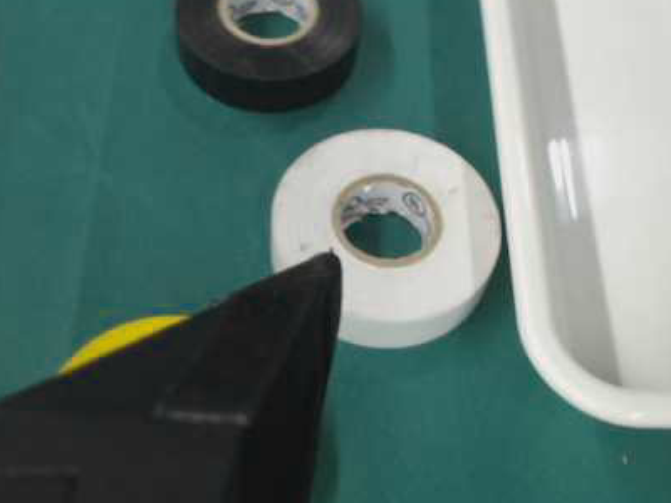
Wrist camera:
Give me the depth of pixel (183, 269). about 0.365 meters
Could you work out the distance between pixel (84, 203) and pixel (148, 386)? about 0.290 meters
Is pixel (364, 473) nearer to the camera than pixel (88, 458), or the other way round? pixel (88, 458)
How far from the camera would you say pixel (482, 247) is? about 0.356 meters
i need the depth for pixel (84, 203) about 0.376 meters
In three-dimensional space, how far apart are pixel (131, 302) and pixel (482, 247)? about 0.116 meters
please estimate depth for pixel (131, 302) about 0.357 meters
